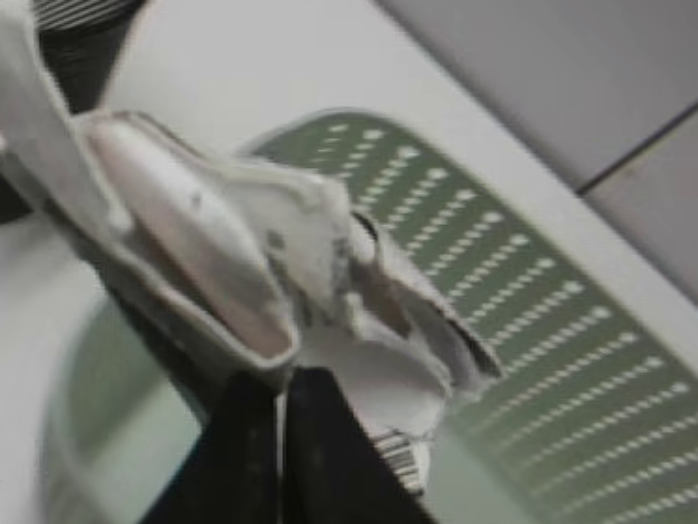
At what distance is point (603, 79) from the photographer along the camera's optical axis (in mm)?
407

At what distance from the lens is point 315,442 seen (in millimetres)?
98

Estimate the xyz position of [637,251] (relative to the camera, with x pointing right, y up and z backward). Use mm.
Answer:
(129, 5, -423)

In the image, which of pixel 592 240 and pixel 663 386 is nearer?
pixel 663 386

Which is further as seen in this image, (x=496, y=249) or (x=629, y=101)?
(x=629, y=101)

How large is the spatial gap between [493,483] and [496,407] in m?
0.027

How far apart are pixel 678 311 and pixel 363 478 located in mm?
350

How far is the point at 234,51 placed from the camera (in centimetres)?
36.5

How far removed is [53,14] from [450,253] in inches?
5.63

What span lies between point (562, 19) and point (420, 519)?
0.353 m

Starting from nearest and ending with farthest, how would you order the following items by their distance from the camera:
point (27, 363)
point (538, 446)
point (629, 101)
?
1. point (27, 363)
2. point (538, 446)
3. point (629, 101)

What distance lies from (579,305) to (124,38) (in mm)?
155

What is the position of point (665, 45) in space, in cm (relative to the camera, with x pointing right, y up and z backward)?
(12.8, 8.8, -38.4)

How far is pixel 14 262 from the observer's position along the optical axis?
287 millimetres

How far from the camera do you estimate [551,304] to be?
0.288 m

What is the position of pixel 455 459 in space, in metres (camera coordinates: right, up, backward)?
(0.037, -0.069, -0.325)

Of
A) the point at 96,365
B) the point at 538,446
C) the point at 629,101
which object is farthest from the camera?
the point at 629,101

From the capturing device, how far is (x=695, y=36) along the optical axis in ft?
1.230

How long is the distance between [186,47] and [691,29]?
199mm

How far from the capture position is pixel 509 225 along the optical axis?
27.9 centimetres

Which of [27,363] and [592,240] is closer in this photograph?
[27,363]

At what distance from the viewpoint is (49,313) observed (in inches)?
11.25

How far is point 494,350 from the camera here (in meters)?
0.311
